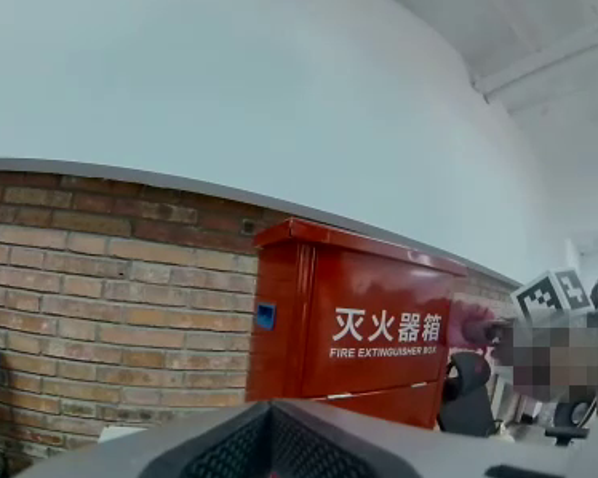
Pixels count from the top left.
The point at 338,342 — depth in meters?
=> 0.292 m
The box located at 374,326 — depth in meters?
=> 0.319 m
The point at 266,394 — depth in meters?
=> 0.297 m
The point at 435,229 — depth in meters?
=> 0.931 m
